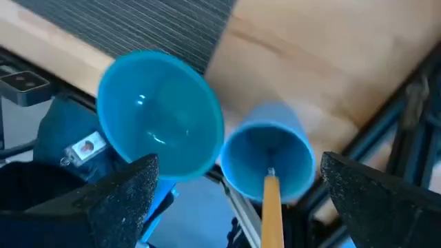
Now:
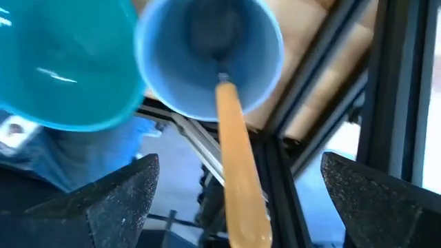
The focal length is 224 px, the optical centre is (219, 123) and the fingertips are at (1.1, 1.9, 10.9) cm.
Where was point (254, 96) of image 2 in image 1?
[290, 190]
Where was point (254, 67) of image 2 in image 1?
[294, 168]
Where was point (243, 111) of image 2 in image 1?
[281, 198]
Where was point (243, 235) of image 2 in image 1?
out of view
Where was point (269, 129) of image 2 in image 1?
[300, 210]
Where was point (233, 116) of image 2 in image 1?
[274, 201]
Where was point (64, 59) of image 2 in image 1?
[164, 128]
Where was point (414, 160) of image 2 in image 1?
out of view
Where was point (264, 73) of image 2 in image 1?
[300, 177]
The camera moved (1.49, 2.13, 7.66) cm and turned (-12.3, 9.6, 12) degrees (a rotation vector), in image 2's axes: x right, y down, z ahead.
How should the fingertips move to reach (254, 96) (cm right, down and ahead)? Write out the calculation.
Same point in image 1: (290, 190)
Lens distortion: small
Without the rotation = (290, 190) rotated by (12.3, -9.6, -12) degrees = (255, 128)
Shift in y = 128 - 96 = 32 px
Pixels from centre = 128 - 123 = 5 px
Depth = (focal length * move down - pixels from centre * move ahead) / shift = (224 * 2.13 - 5 * 7.66) / 32 = (477.12 - 38.3) / 32 = 438.82 / 32 = 13.7 cm
Right of the camera = (x - centre x) * depth / focal length = (254 - 219) * 13.7 / 224 = 2.1 cm
Down from the camera = (y - centre y) * depth / focal length = (96 - 123) * 13.7 / 224 = -1.7 cm
Offset = (right, down, depth) - fingertips = (2.1, -1.7, 13.7) - (1.1, 1.9, 10.9) = (1.0, -3.6, 2.8) cm
Between the fingers? no
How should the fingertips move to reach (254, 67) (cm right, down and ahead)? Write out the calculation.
Same point in image 1: (294, 168)
Lens distortion: small
Without the rotation = (294, 168) rotated by (12.3, -9.6, -12) degrees = (256, 107)
Shift in y = 107 - 67 = 40 px
Pixels from centre = 107 - 123 = -16 px
Depth = (focal length * move down - pixels from centre * move ahead) / shift = (224 * 2.13 - (-16) * 7.66) / 40 = (477.12 - (-122.56)) / 40 = 599.68 / 40 = 15.0 cm
Right of the camera = (x - centre x) * depth / focal length = (254 - 219) * 15.0 / 224 = 2.3 cm
Down from the camera = (y - centre y) * depth / focal length = (67 - 123) * 15.0 / 224 = -3.8 cm
Offset = (right, down, depth) - fingertips = (2.3, -3.8, 15.0) - (1.1, 1.9, 10.9) = (1.2, -5.7, 4.1) cm
Between the fingers? no
